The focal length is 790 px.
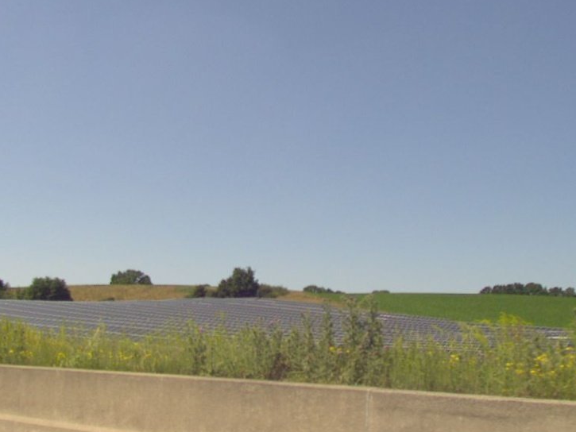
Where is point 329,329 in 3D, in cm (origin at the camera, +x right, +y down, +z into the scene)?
(49, 133, 949)

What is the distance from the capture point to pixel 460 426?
5.93 m

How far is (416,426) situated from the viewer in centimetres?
614

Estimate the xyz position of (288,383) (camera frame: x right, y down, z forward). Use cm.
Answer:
(0, 154, 744)

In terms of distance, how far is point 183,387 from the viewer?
305 inches

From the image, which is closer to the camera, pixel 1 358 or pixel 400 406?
pixel 400 406

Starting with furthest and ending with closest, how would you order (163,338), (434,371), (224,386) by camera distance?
(163,338)
(224,386)
(434,371)

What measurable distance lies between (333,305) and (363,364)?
266 cm

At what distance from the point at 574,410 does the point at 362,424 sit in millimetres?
1698

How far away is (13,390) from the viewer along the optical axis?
9513 mm

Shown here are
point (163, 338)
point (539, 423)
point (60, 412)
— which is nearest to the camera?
point (539, 423)

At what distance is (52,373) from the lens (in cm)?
911

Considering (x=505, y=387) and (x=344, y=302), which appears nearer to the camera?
(x=505, y=387)

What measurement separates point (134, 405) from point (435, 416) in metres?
3.46

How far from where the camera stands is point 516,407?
18.9 ft

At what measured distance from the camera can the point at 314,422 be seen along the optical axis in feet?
22.0

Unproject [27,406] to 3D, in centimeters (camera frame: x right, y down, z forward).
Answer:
(-317, 224, 925)

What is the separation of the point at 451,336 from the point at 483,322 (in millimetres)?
1033

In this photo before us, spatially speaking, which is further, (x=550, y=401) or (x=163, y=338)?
(x=163, y=338)

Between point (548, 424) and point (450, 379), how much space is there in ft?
4.61

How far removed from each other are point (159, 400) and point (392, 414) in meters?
2.71

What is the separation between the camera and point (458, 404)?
6015 millimetres

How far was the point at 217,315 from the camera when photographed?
12054 mm
